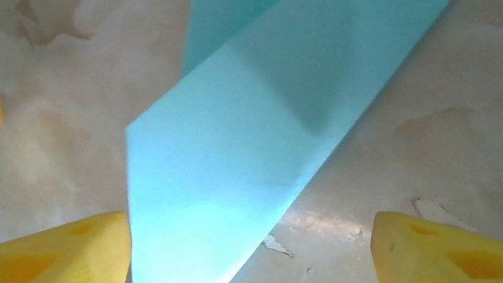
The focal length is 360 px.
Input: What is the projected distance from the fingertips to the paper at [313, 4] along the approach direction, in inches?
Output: Around 0.8 inches.
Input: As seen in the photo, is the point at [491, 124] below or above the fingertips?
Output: Above.
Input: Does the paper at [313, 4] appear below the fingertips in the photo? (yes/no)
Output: No.
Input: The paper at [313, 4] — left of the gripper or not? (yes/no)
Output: No.
